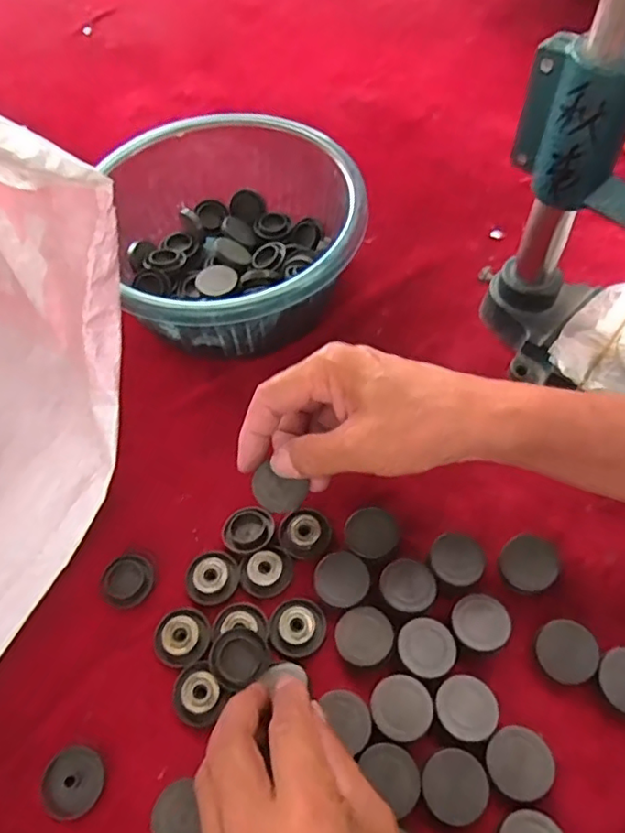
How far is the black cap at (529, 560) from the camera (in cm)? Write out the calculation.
Edge pixels: (498, 564), (560, 564)
Actual size ~ 3.8 cm
Apparent size = 560 - 498 = 62 px
Focal length ~ 590 px
Distance = focal length * actual size / apparent size = 590 * 3.8 / 62 = 36.2 cm
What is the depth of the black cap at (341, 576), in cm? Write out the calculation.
Edge pixels: (343, 550), (342, 610)
Actual size ~ 3.6 cm
Apparent size = sqrt((343 - 342)**2 + (610 - 550)**2) = 60 px
Distance = focal length * actual size / apparent size = 590 * 3.6 / 60 = 35.4 cm
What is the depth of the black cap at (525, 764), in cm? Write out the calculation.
Edge pixels: (520, 726), (520, 803)
Actual size ~ 4.0 cm
Apparent size = 803 - 726 = 77 px
Distance = focal length * actual size / apparent size = 590 * 4.0 / 77 = 30.6 cm
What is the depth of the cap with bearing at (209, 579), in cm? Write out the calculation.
Edge pixels: (212, 551), (212, 607)
Actual size ~ 3.5 cm
Apparent size = 607 - 551 = 56 px
Distance = focal length * actual size / apparent size = 590 * 3.5 / 56 = 36.9 cm
